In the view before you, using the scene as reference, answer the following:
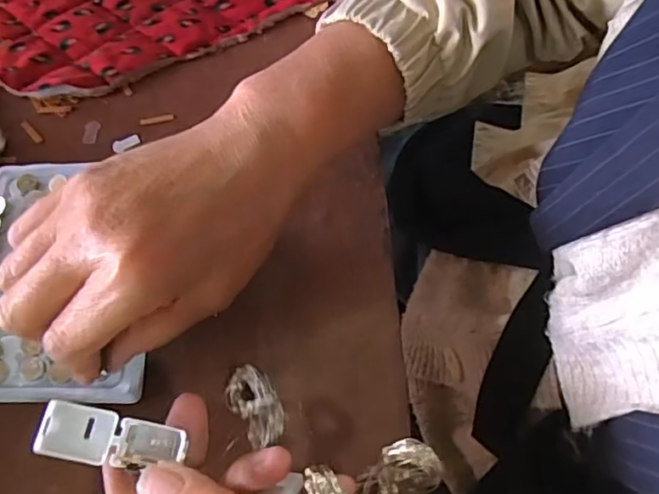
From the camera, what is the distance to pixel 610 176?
0.763 feet

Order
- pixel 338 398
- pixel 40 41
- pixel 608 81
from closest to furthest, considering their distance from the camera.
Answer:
pixel 608 81, pixel 338 398, pixel 40 41

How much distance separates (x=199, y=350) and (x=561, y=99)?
1.325 ft

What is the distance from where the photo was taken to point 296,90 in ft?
0.878

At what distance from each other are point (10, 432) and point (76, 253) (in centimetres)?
13.7

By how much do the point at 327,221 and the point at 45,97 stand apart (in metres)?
0.209

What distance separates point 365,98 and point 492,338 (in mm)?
175

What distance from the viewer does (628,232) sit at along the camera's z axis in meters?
0.247

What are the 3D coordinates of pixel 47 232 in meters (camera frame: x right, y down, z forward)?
(-0.117, -0.006, 0.239)

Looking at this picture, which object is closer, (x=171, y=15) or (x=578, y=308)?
(x=578, y=308)

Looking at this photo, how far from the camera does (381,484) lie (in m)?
0.236

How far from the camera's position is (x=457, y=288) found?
0.426 metres

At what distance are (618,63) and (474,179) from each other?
0.712 feet

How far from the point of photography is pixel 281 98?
0.867 feet

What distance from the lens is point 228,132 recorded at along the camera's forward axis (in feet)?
0.846

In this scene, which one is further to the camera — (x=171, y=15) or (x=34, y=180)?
(x=171, y=15)

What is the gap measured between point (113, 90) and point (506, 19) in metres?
0.254

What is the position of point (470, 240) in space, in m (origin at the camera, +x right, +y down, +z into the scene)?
(0.102, -0.005, 0.425)

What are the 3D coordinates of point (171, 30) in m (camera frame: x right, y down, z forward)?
(-0.110, -0.151, 0.403)

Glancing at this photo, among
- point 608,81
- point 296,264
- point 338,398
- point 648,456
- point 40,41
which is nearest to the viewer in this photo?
point 648,456

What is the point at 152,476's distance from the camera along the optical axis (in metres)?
0.210

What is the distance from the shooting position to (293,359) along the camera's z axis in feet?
1.027

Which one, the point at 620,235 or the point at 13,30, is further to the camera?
the point at 13,30
